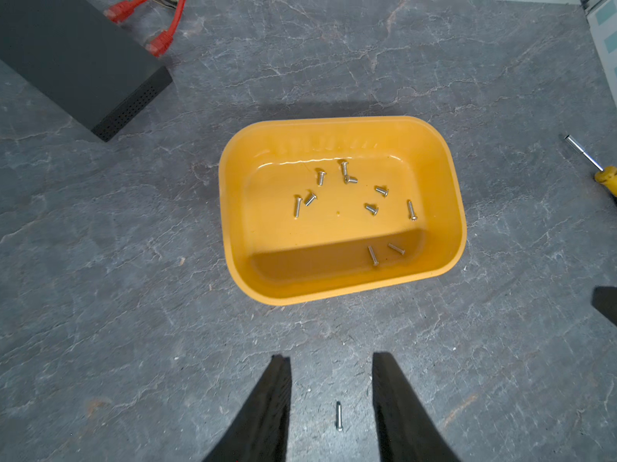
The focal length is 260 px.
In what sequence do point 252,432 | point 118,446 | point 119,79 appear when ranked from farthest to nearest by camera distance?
point 119,79 → point 118,446 → point 252,432

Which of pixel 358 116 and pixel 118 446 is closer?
pixel 118 446

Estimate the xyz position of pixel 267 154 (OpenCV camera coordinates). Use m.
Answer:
(-0.045, -0.082, 0.295)

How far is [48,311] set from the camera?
266mm

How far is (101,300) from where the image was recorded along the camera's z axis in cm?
27.2

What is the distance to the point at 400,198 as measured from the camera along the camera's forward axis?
12.86 inches

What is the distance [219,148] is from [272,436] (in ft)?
0.954

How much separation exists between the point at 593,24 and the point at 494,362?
0.676 m

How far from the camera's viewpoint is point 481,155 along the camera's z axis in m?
0.358

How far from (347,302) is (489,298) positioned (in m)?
0.194

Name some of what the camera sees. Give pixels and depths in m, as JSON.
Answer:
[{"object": "flat black box", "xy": [58, 60], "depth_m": 0.275}]

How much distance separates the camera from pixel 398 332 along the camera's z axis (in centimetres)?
30.5

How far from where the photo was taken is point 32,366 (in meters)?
0.258

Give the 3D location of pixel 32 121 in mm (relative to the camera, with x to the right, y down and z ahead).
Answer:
(-286, -107, 288)

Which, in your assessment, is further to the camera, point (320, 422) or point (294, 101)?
point (294, 101)

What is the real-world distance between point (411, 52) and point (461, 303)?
1.117 feet

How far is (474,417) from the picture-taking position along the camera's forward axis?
0.987ft

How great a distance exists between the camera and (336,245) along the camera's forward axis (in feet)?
1.007
